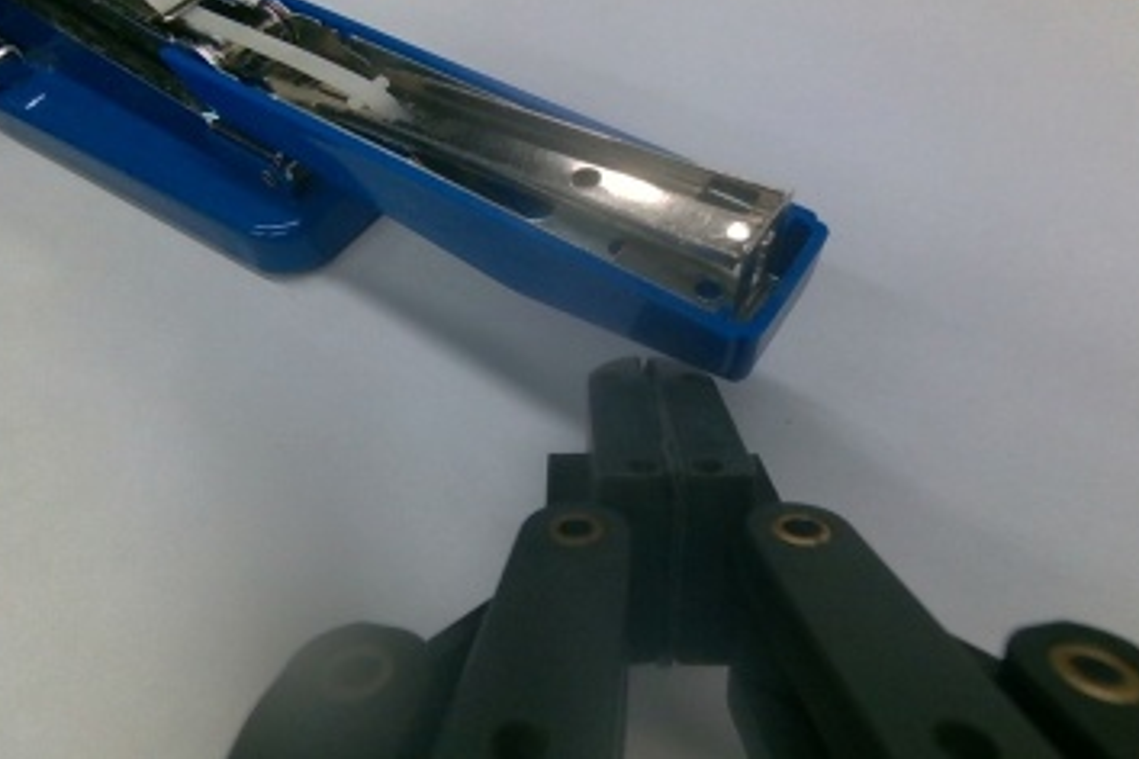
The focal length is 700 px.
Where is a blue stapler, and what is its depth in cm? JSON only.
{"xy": [278, 123], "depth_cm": 11.7}
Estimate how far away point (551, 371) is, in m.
0.123
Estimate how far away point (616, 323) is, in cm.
10.0
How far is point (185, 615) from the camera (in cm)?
10.2
